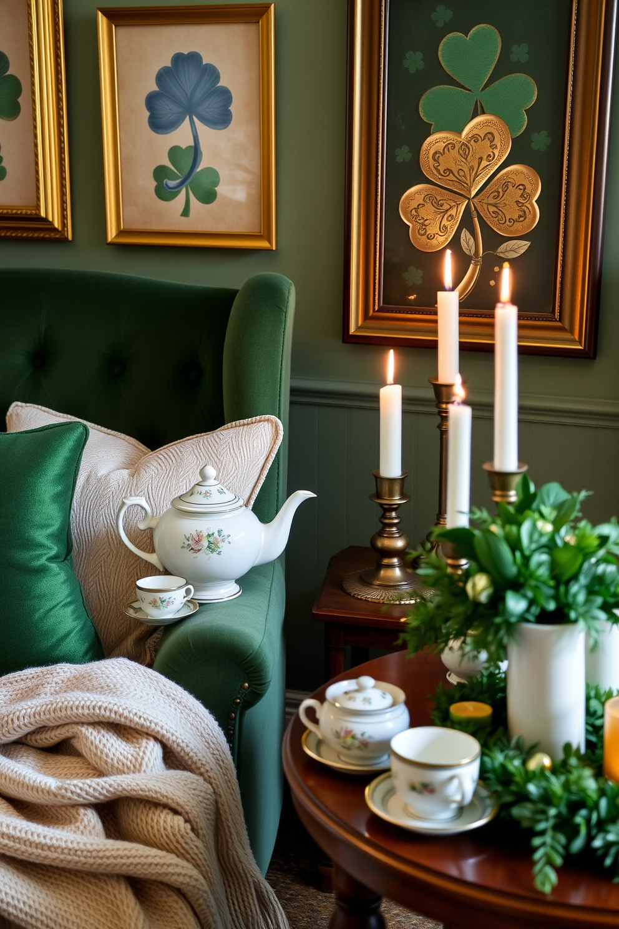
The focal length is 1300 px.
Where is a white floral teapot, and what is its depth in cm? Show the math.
Position in the image: (211, 536)
Edges: (121, 536), (287, 536)
Size in pixels = 287 - 121 = 166 px
Real size ~ 24.9 cm
Depth = focal length * real size / size in pixels = 1300 * 24.9 / 166 = 195.0 cm
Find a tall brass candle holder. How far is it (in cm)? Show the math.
Position in the image: (443, 427)
Edges: (434, 546), (440, 381)
Size in pixels = sqrt((440 - 434)**2 + (546 - 381)**2) = 165 px
Real size ~ 25.8 cm
Depth = focal length * real size / size in pixels = 1300 * 25.8 / 165 = 203.3 cm
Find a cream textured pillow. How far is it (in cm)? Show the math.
Position in the image: (159, 487)
Edges: (83, 588), (255, 417)
Size in pixels = sqrt((255 - 83)**2 + (588 - 417)**2) = 243 px
Real size ~ 39.4 cm
Depth = focal length * real size / size in pixels = 1300 * 39.4 / 243 = 210.8 cm
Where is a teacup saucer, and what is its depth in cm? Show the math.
Position in the image: (428, 827)
Edges: (365, 801), (493, 818)
Size in pixels = sqrt((493 - 365)**2 + (818 - 801)**2) = 129 px
Real size ~ 13.8 cm
Depth = focal length * real size / size in pixels = 1300 * 13.8 / 129 = 139.1 cm
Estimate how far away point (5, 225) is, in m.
2.634
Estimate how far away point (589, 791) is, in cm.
135.8
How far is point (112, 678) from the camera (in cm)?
178.9
